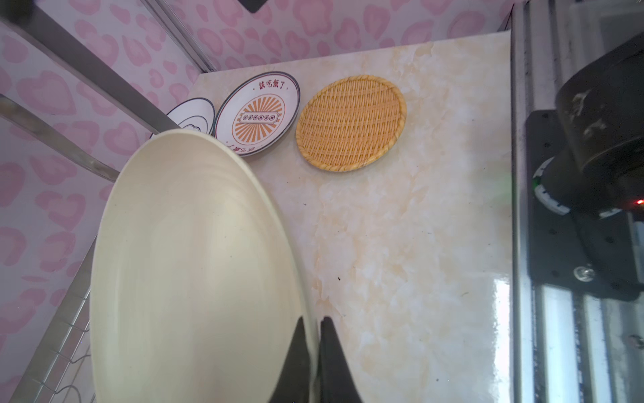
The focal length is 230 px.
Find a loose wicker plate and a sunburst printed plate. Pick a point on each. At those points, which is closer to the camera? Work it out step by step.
Loose wicker plate: pixel (350, 122), depth ≈ 38.1 cm
Sunburst printed plate: pixel (256, 113), depth ≈ 47.8 cm
Depths: 38.1 < 47.8
Answer: loose wicker plate
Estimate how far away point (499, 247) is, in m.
0.249
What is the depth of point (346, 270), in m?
0.295
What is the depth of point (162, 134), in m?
0.128
